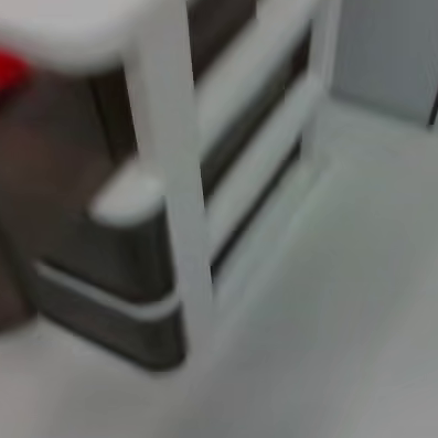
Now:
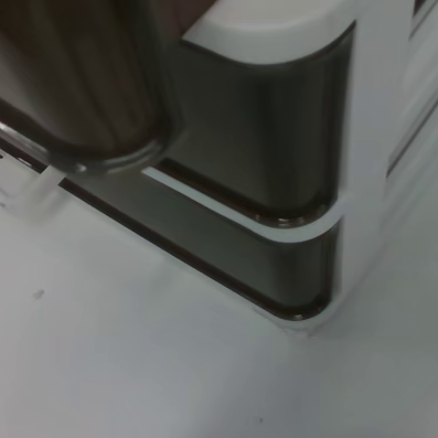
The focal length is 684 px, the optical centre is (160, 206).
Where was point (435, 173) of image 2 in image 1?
[254, 274]
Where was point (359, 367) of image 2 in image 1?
[207, 406]
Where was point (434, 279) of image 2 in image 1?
[254, 344]
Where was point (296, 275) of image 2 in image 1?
[159, 340]
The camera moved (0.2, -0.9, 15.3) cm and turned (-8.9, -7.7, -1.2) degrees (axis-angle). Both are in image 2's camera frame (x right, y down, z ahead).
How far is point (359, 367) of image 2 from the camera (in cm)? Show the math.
Same point in image 1: (207, 406)
Lens distortion: small
Corrected for the turn = (207, 406) rotated by (8.9, 7.7, 1.2) degrees = (295, 299)
Parallax in y = 299 - 367 = -68 px
Pixels from centre = 299 - 206 = 93 px
Depth = (focal length * move down - pixels from centre * move ahead) / parallax = (684 * (-0.9) - 93 * 15.3) / (-68) = (-615.6 - 1422.9) / (-68) = -2038.5 / (-68) = 30.0 cm
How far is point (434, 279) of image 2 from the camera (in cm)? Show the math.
Same point in image 1: (254, 344)
Lens distortion: small
Corrected for the turn = (254, 344) rotated by (8.9, 7.7, 1.2) degrees = (346, 241)
Parallax in x = 346 - 434 = -88 px
Pixels from centre = 346 - 160 = 186 px
Depth = (focal length * move right - pixels from centre * move ahead) / parallax = (684 * 0.2 - 186 * 15.3) / (-88) = (136.8 - 2845.8) / (-88) = -2709 / (-88) = 30.8 cm
